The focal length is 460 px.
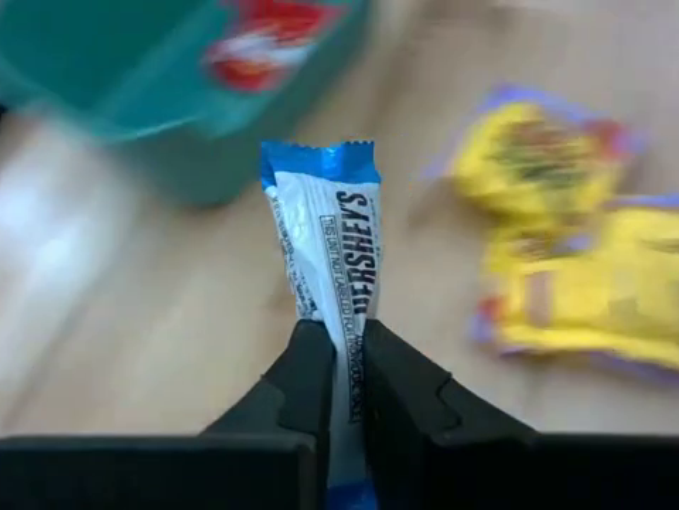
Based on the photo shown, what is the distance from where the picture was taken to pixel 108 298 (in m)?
0.23

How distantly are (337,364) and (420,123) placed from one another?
0.641ft

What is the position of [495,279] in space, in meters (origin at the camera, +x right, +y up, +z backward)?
(0.068, -0.011, -0.208)

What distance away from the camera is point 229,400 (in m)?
0.20

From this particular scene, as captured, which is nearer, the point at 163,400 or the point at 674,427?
the point at 674,427

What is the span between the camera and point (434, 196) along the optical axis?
23.4 centimetres

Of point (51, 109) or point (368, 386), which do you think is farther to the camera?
point (51, 109)

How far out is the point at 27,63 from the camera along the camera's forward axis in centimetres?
22.2

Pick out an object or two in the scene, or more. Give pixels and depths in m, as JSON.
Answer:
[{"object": "blue-and-white candy", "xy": [330, 213], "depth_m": 0.099}]

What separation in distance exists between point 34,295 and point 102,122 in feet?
0.36

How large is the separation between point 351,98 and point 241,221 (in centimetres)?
9.7

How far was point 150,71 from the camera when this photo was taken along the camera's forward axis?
0.943ft

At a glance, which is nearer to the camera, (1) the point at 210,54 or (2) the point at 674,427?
(2) the point at 674,427

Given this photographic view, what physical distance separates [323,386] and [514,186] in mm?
159

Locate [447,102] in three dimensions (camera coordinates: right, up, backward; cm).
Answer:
(5.8, 8.3, -25.7)

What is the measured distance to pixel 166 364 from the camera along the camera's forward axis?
8.35 inches

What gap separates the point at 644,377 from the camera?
19.0 centimetres

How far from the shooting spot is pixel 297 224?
99mm
